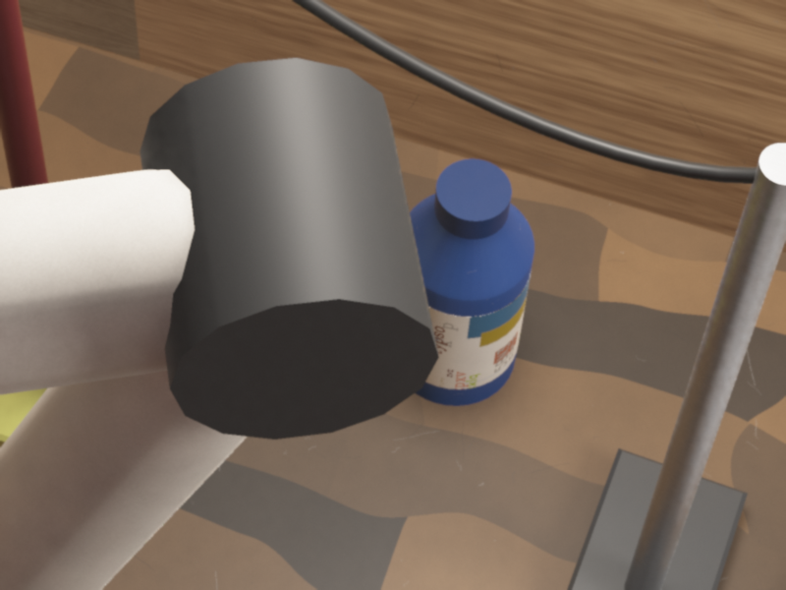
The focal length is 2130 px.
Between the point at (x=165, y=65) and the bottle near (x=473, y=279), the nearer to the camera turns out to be the bottle near (x=473, y=279).
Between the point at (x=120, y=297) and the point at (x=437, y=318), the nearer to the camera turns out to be the point at (x=120, y=297).
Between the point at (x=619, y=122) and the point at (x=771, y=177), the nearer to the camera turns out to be the point at (x=771, y=177).
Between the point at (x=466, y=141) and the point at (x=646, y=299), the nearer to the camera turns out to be the point at (x=646, y=299).
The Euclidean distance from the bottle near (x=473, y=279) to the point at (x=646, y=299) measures 13.9 centimetres.
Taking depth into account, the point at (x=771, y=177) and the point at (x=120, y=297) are 20.8 centimetres apart.
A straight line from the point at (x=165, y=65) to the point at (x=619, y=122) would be 32.4 centimetres long.
